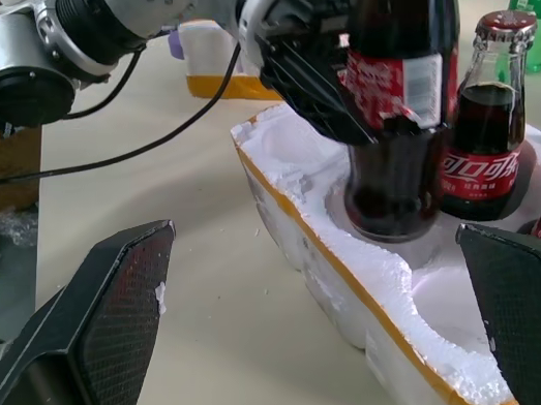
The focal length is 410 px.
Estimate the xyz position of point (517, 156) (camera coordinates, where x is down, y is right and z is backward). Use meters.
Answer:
(-0.028, 0.148, -0.249)

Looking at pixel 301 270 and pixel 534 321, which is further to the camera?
pixel 301 270

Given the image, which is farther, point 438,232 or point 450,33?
point 438,232

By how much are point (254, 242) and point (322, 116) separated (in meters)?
0.184

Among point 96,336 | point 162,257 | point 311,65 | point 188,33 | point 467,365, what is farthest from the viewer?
point 188,33

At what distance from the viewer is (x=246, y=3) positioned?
0.225m

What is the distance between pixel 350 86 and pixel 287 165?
93 mm

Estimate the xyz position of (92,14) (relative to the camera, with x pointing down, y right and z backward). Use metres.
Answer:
(-0.125, -0.118, -0.268)

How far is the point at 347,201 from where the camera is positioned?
0.873 feet

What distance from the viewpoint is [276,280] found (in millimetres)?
339

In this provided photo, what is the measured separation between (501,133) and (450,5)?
9.2cm

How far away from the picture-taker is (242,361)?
0.961 ft

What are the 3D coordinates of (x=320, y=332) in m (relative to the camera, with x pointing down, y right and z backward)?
(0.096, 0.036, -0.300)

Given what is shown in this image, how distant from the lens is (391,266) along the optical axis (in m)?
0.213

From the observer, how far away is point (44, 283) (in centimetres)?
37.0

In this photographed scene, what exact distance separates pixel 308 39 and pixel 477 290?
16.6 centimetres

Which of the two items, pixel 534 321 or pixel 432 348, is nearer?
pixel 534 321

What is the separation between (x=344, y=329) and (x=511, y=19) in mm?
204

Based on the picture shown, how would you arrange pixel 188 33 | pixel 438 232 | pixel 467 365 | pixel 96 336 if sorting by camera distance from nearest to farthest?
pixel 96 336 < pixel 467 365 < pixel 438 232 < pixel 188 33

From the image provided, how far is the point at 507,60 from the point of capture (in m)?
0.218

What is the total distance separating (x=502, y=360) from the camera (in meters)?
0.082

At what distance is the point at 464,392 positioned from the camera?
160mm

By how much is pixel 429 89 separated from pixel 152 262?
6.29 inches
